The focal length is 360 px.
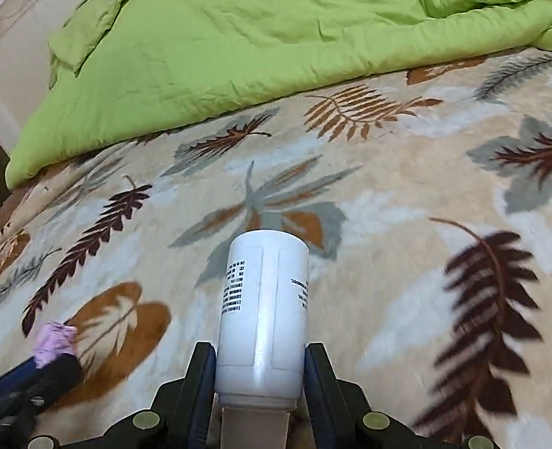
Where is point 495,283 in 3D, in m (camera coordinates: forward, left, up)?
(0.169, -0.123, -0.029)

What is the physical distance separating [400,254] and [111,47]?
0.628m

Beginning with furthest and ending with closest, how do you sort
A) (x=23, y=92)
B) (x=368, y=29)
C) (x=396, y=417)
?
(x=23, y=92)
(x=368, y=29)
(x=396, y=417)

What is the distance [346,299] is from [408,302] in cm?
3.6

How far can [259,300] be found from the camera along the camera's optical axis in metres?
0.111

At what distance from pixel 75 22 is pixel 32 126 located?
0.839ft

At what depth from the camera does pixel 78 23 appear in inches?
23.71

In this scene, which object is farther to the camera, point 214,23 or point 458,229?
point 214,23

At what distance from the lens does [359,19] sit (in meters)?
0.476

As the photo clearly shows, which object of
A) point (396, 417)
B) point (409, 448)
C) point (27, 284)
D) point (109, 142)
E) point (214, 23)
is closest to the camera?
point (409, 448)

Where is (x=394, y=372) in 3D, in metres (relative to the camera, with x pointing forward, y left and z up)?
(0.154, -0.058, -0.070)

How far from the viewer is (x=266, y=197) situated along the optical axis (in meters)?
0.313

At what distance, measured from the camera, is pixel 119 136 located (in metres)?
0.568

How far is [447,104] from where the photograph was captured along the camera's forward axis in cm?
33.4

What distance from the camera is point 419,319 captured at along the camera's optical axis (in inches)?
6.78

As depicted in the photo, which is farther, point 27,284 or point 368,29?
point 368,29

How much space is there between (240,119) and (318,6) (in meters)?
0.235

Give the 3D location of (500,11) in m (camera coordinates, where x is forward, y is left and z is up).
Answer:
(0.377, -0.333, 0.324)

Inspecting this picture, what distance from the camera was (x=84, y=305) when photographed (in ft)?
0.916

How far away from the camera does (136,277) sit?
28.7 centimetres

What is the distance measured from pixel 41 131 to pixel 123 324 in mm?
584

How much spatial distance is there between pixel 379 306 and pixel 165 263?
0.599 feet
